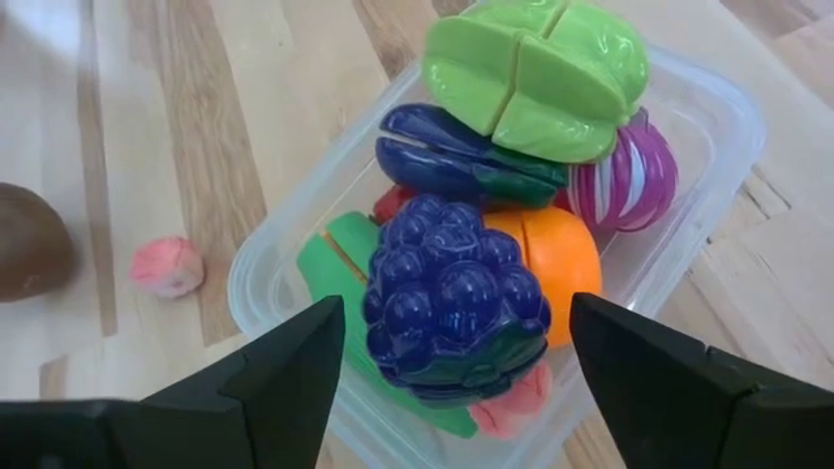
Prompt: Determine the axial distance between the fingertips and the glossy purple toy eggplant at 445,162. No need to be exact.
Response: About 5 centimetres.

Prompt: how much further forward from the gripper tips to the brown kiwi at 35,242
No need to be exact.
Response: The brown kiwi at 35,242: 10 centimetres.

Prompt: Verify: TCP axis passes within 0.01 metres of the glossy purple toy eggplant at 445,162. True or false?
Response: False.

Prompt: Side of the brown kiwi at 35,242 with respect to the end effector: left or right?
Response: Left for the brown kiwi at 35,242.

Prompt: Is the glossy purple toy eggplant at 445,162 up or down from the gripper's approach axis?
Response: Shift up.

